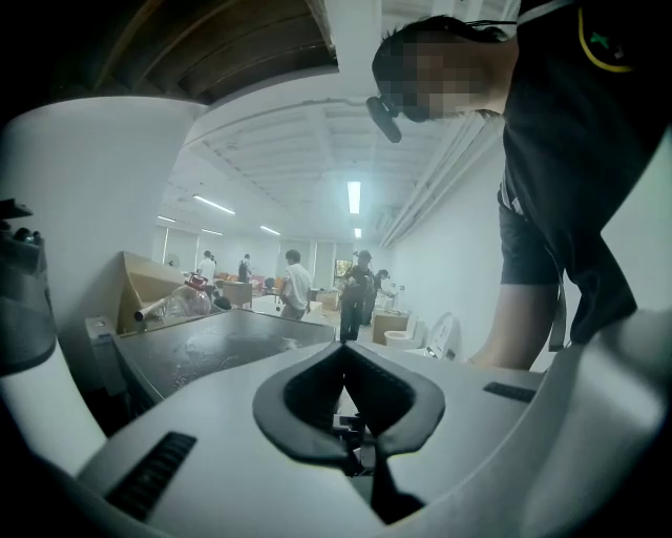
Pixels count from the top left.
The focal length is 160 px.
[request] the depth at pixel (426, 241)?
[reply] ~264.4 centimeters.
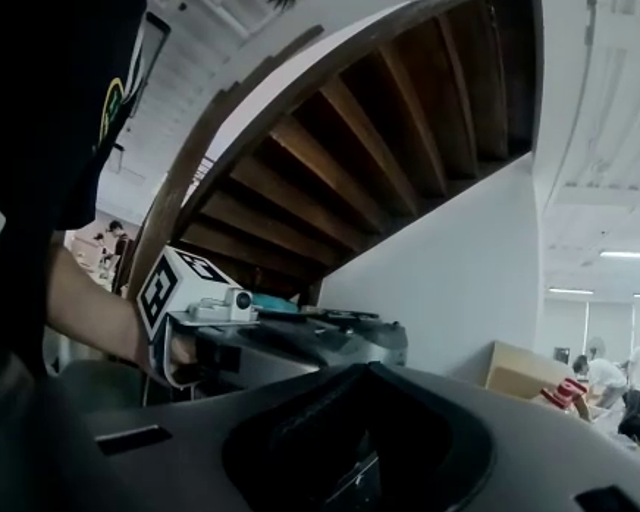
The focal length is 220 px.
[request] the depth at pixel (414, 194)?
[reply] ~151.6 centimeters.
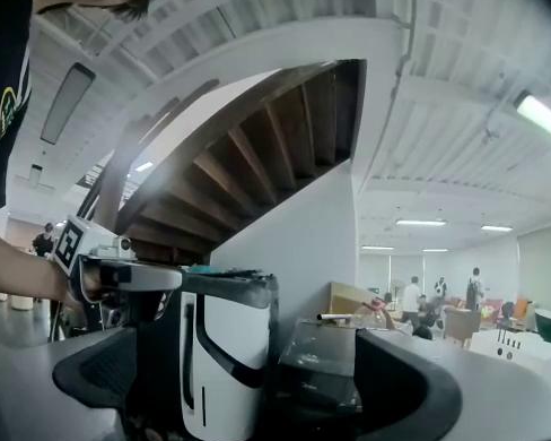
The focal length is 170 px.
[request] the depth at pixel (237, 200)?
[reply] ~157.7 centimeters.
